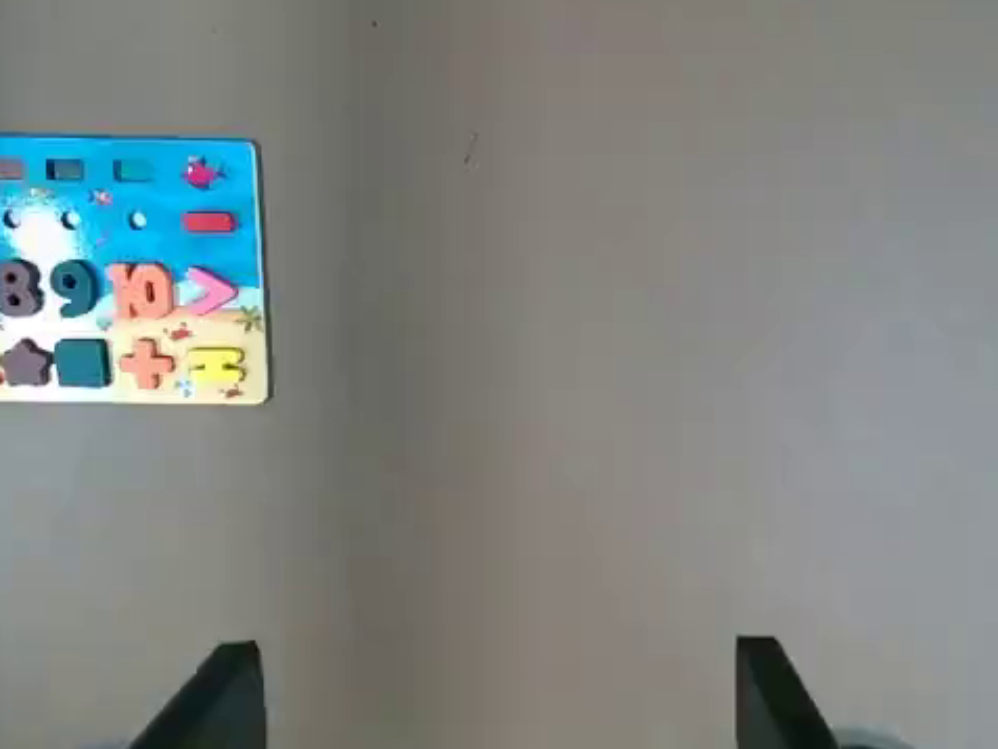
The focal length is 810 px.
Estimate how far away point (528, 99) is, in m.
0.524
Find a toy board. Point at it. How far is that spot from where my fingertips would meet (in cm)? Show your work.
Where the fingertips would meet: at (506, 643), depth ~ 15.6 cm
Toy board: at (57, 266), depth ~ 53.9 cm
Forward = object depth - fingertip depth = 53.9 - 15.6 = 38.3 cm
Right of the fingertips ~ -32.2 cm
Down from the fingertips ~ -11.7 cm
Distance = sqrt(forward**2 + right**2 + down**2) = sqrt(38.3**2 + (-32.2)**2 + (-11.7)**2) = 51.4 cm
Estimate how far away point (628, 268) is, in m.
0.546
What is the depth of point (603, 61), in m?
0.518
